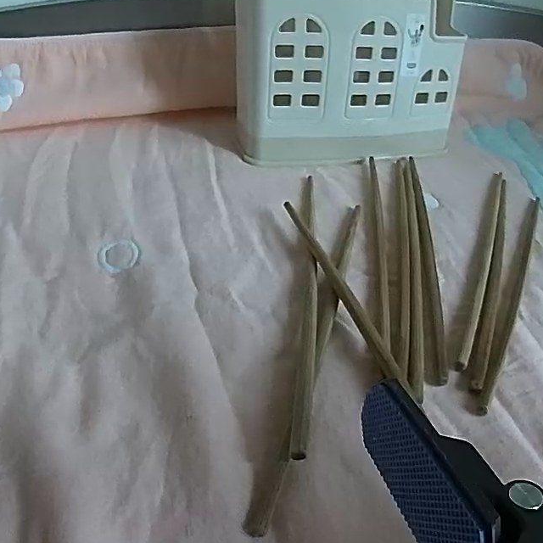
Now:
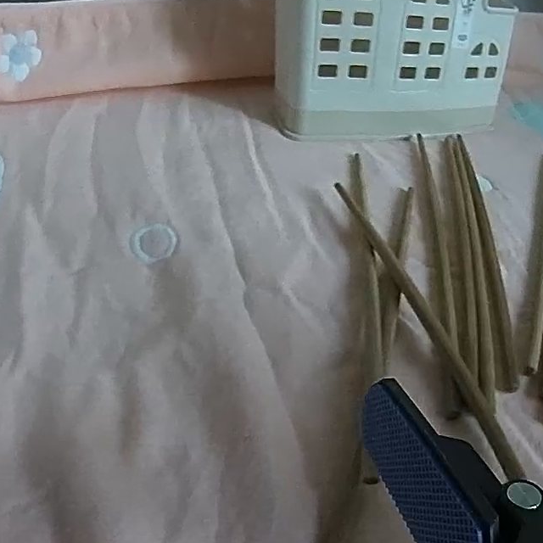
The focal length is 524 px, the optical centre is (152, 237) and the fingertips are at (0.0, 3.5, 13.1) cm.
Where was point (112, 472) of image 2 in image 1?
[72, 444]
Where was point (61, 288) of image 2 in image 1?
[35, 293]
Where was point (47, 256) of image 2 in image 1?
[24, 266]
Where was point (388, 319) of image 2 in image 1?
[324, 320]
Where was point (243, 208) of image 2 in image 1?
[201, 226]
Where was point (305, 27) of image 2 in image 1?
[261, 61]
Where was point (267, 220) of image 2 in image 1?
[221, 236]
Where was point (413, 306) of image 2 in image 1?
[349, 310]
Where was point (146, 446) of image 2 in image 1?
[103, 423]
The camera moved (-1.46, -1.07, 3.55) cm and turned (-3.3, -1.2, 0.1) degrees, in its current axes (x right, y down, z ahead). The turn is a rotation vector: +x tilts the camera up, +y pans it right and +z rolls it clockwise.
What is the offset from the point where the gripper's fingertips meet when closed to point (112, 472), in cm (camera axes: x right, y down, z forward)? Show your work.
Match in image 1: (72, 444)
Lens distortion: significant, but it mostly cancels in the depth
With the camera's turn undone = (72, 444) rotated by (3.3, 1.2, -0.1) degrees = (85, 409)
Shift in y = 409 - 472 = -63 px
Pixels from centre = 409 - 237 = 172 px
Depth = (focal length * move down - pixels from centre * move ahead) / shift = (524 * (-1.07) - 172 * 3.55) / (-63) = (-560.68 - 610.6) / (-63) = -1171.28 / (-63) = 18.6 cm
Right of the camera ≈ -1.5 cm
Down from the camera ≈ 9.0 cm
From the fingertips = (right, down, depth) - fingertips = (-1.5, 9.0, 18.6) - (0.0, 3.5, 13.1) = (-1.5, 5.5, 5.5) cm
Between the fingers? no
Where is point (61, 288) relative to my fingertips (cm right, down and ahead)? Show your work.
Match in image 1: (35, 293)
Lens distortion: small
With the camera's turn undone = (35, 293) rotated by (3.3, 1.2, -0.1) degrees = (47, 263)
Shift in y = 263 - 288 = -25 px
Pixels from centre = 263 - 237 = 26 px
Depth = (focal length * move down - pixels from centre * move ahead) / shift = (524 * (-1.07) - 26 * 3.55) / (-25) = (-560.68 - 92.3) / (-25) = -652.98 / (-25) = 26.1 cm
Right of the camera = (x - centre x) * depth / focal length = (61 - 152) * 26.1 / 524 = -4.5 cm
Down from the camera = (y - centre y) * depth / focal length = (288 - 237) * 26.1 / 524 = 2.5 cm
From the fingertips = (right, down, depth) - fingertips = (-4.5, 2.5, 26.1) - (0.0, 3.5, 13.1) = (-4.5, -1.0, 13.0) cm
Between the fingers? no
